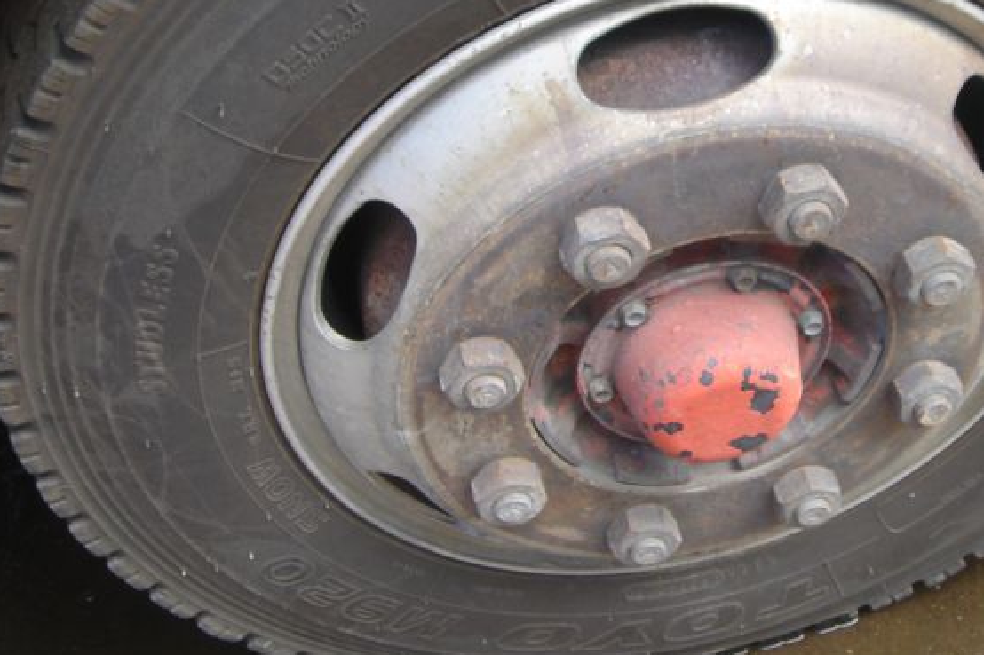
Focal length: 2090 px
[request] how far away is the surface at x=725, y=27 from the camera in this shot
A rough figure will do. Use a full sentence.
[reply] The range from the camera to the surface at x=725, y=27 is 123 cm.
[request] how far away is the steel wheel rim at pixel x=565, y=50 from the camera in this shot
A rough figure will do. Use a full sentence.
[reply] The range from the camera to the steel wheel rim at pixel x=565, y=50 is 119 cm.
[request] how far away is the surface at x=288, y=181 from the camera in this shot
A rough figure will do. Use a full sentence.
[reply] The range from the camera to the surface at x=288, y=181 is 119 cm.
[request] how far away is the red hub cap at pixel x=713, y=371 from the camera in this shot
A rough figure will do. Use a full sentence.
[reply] The range from the camera to the red hub cap at pixel x=713, y=371 is 125 cm.
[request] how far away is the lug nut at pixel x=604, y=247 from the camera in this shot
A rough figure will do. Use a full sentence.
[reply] The range from the camera to the lug nut at pixel x=604, y=247 is 120 cm.
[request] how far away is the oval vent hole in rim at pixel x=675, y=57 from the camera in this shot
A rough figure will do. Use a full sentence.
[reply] The range from the camera to the oval vent hole in rim at pixel x=675, y=57 is 122 cm.
